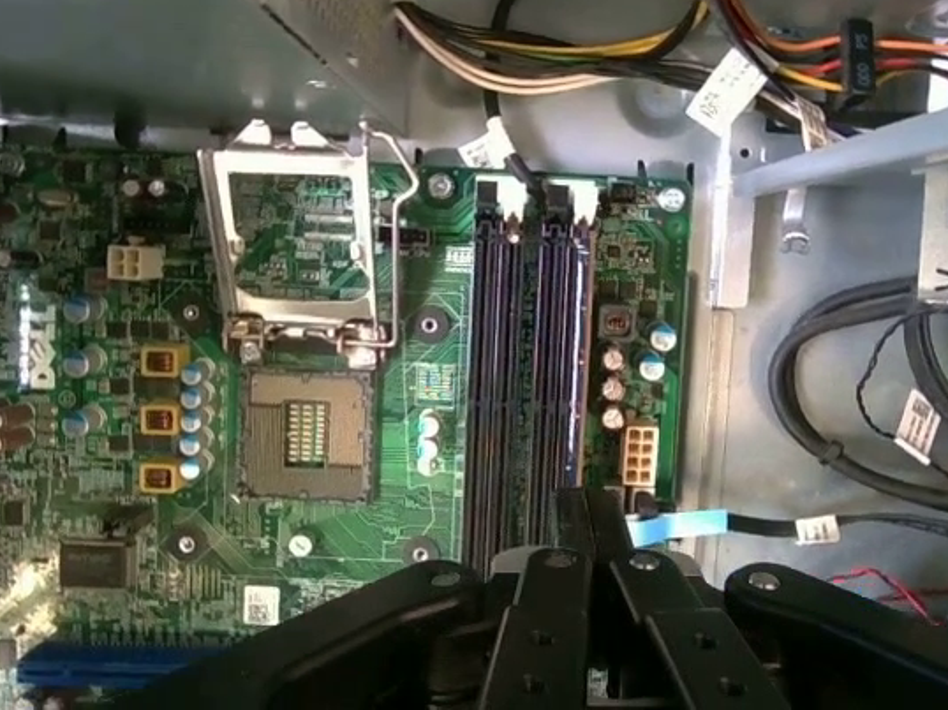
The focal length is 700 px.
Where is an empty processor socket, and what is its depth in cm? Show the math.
Position in the image: (303, 437)
Opposite edges: (244, 434), (371, 437)
Size in pixels = sqrt((371 - 244)^2 + (437 - 434)^2) = 127 px
True size ≈ 4.0 cm
Depth = focal length * true size / size in pixels = 700 * 4.0 / 127 = 22.0 cm
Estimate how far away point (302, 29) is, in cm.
11.9
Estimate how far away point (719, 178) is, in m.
0.226
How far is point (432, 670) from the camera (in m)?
0.102
